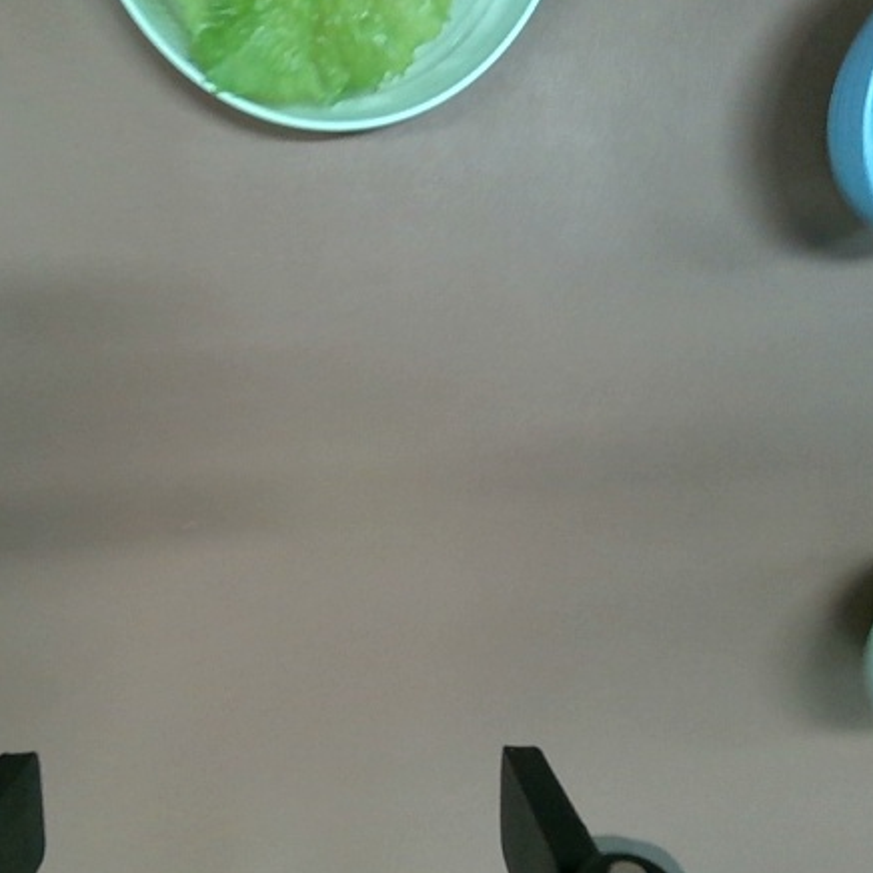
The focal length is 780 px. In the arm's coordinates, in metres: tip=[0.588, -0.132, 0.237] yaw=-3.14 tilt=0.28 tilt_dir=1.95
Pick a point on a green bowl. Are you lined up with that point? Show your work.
Green bowl: at (463, 63)
Where the gripper would land: (252, 431)
Gap right in the picture: about 0.098 m
Gap up in the picture: about 0.166 m
Picture right, in the arm's axes = (cos(yaw), sin(yaw)) = (cos(-3.14), sin(-3.14)) = (-1.000, -0.002)
Picture up, in the arm's axes = (-sin(yaw), cos(yaw)) = (0.002, -1.000)
Move = gap right * picture right + gap up * picture up = 0.098 * (-1.000, -0.002) + 0.166 * (0.002, -1.000) = (-0.098, -0.166) m
New position = tip + move = (0.588, -0.132) + (-0.098, -0.166) = (0.490, -0.298) m
Distance to move = sqrt((-0.098)^2 + (-0.166)^2) = 0.193 m
Lined up (within 0.02 m)? 0.193 >= 0.02, so no
